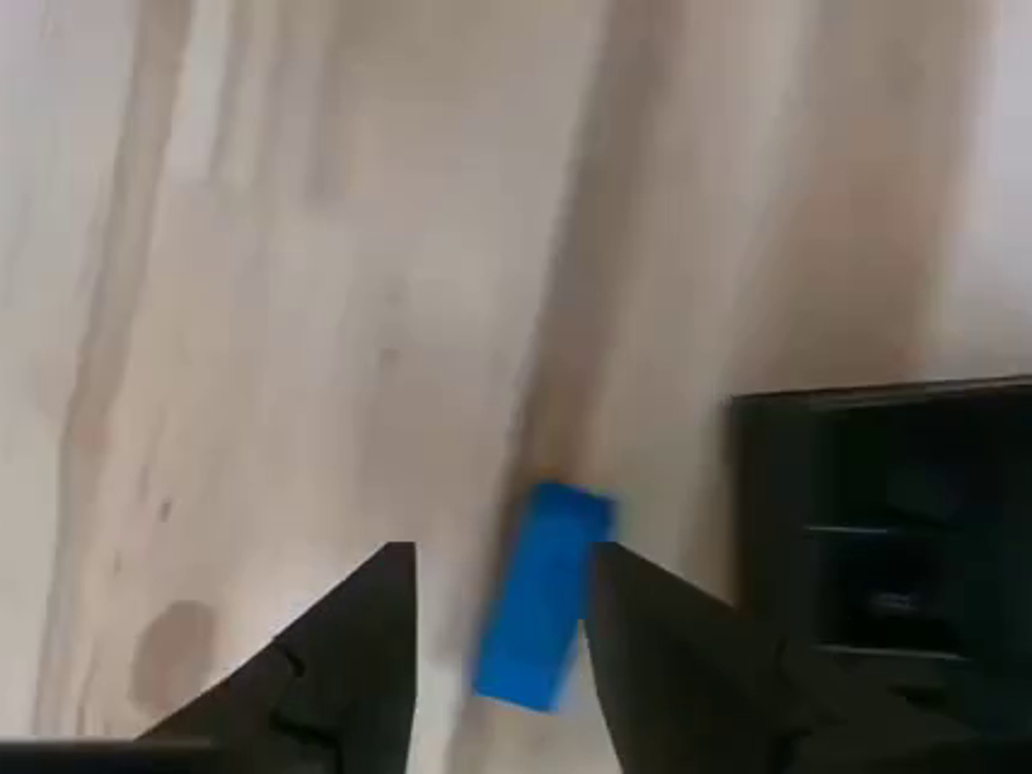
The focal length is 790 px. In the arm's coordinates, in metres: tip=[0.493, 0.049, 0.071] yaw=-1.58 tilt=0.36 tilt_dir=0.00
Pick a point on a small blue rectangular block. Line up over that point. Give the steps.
Small blue rectangular block: at (542, 596)
Spot straight below the gripper: (482, 521)
Error right in the picture ≈ 0.013 m
Error up in the picture ≈ -0.016 m
Picture right, in the arm's axes = (cos(yaw), sin(yaw)) = (cos(-1.58), sin(-1.58)) = (-0.009, -1.000)
Picture up, in the arm's axes = (-sin(yaw), cos(yaw)) = (1.000, -0.009)
Move = error right * picture right + error up * picture up = 0.013 * (-0.009, -1.000) + (-0.016) * (1.000, -0.009) = (-0.016, -0.013) m
Target = tip + move = (0.493, 0.049) + (-0.016, -0.013) = (0.477, 0.036) m
Distance to move = sqrt((-0.016)^2 + (-0.013)^2) = 0.021 m
Lined up to begin with (within 0.02 m)? 0.021 >= 0.02, so no
